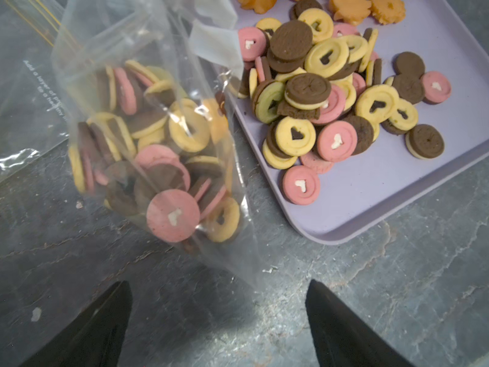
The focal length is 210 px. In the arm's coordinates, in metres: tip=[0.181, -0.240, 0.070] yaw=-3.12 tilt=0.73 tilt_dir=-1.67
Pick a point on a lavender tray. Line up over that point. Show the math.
Lavender tray: at (396, 196)
Where the gripper would land: (207, 271)
Error right in the image ~ 0.159 m
Error up in the image ~ 0.053 m
Image right, in the arm's axes = (cos(yaw), sin(yaw)) = (cos(-3.12), sin(-3.12)) = (-1.000, -0.022)
Image up, in the arm's axes = (-sin(yaw), cos(yaw)) = (0.022, -1.000)
Move = error right * image right + error up * image up = 0.159 * (-1.000, -0.022) + 0.053 * (0.022, -1.000) = (-0.158, -0.056) m
Target = tip + move = (0.181, -0.240) + (-0.158, -0.056) = (0.023, -0.296) m
Length of the move = sqrt((-0.158)**2 + (-0.056)**2) = 0.168 m
Lined up already (within 0.02 m)? 0.168 >= 0.02, so no
